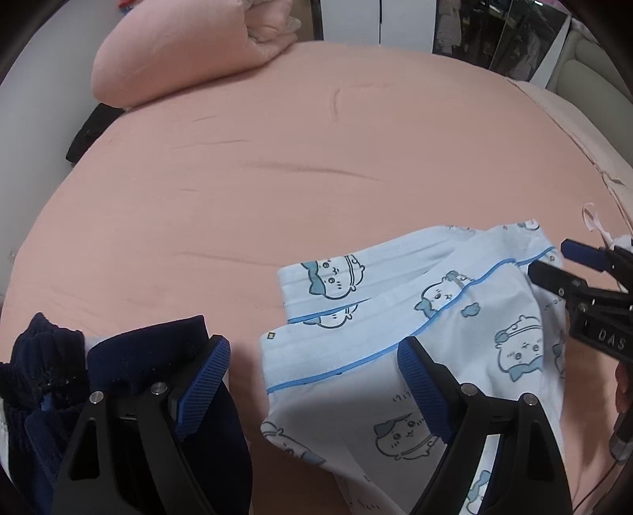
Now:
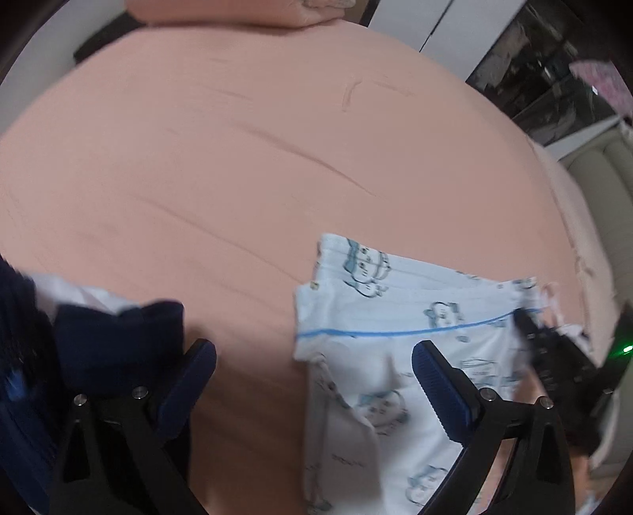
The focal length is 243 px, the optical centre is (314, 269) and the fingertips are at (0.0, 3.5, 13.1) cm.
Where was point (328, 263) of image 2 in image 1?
[292, 298]
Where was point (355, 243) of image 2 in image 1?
[312, 262]
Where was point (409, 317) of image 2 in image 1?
[399, 322]
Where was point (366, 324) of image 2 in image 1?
[349, 354]
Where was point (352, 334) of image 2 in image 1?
[336, 372]
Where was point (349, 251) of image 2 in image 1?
[308, 274]
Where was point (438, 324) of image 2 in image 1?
[436, 307]
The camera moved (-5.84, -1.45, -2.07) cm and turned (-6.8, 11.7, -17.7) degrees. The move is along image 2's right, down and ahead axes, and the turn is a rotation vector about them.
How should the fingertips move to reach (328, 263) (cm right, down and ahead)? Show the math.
Same point in image 1: (292, 298)
Lens distortion: small
Corrected for the turn = (292, 298) rotated by (6.8, -11.7, 17.7) degrees = (238, 254)
Disparity in x = 238 - 328 = -90 px
Pixels from centre = 238 - 314 = -76 px
Depth = (focal length * move right - pixels from centre * move ahead) / disparity = (243 * (-5.84) - (-76) * (-2.07)) / (-90) = (-1419.12 - 157.32) / (-90) = -1576.44 / (-90) = 17.5 cm
Right of the camera = (x - centre x) * depth / focal length = (328 - 314) * 17.5 / 243 = 1.0 cm
Down from the camera = (y - centre y) * depth / focal length = (263 - 269) * 17.5 / 243 = -0.4 cm
Offset = (right, down, depth) - fingertips = (1.0, -0.4, 17.5) - (0.0, 3.5, 13.1) = (1.0, -3.9, 4.4) cm
Would the fingertips close on that exact spot? no
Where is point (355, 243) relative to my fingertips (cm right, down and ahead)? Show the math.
Same point in image 1: (312, 262)
Lens distortion: small
Corrected for the turn = (312, 262) rotated by (6.8, -11.7, 17.7) degrees = (269, 225)
Disparity in x = 269 - 355 = -86 px
Pixels from centre = 269 - 314 = -45 px
Depth = (focal length * move right - pixels from centre * move ahead) / disparity = (243 * (-5.84) - (-45) * (-2.07)) / (-86) = (-1419.12 - 93.15) / (-86) = -1512.27 / (-86) = 17.6 cm
Right of the camera = (x - centre x) * depth / focal length = (355 - 314) * 17.6 / 243 = 3.0 cm
Down from the camera = (y - centre y) * depth / focal length = (243 - 269) * 17.6 / 243 = -1.9 cm
Offset = (right, down, depth) - fingertips = (3.0, -1.9, 17.6) - (0.0, 3.5, 13.1) = (3.0, -5.4, 4.5) cm
Would the fingertips close on that exact spot? no
